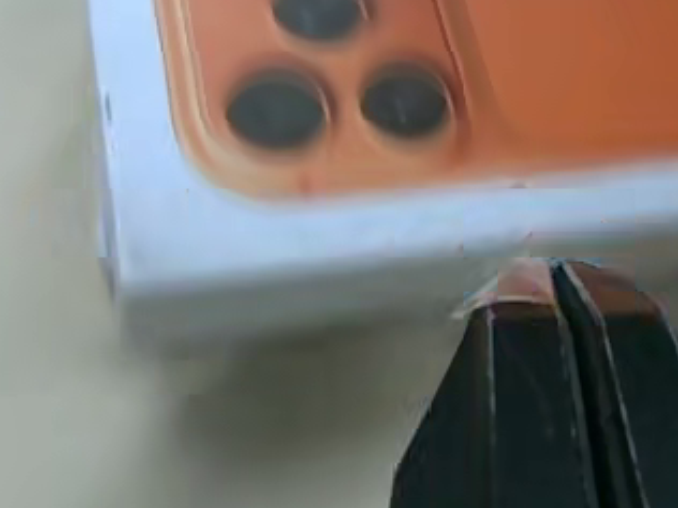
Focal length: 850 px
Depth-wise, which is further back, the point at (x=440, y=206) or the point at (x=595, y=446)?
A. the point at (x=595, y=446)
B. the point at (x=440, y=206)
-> B
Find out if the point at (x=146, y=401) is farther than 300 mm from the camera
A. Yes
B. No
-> B
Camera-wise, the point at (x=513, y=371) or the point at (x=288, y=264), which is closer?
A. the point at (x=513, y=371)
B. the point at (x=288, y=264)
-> A
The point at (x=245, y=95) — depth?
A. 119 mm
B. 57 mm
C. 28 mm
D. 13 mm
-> A
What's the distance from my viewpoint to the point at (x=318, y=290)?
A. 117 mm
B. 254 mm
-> A
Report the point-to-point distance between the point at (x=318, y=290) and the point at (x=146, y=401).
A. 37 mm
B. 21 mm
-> A
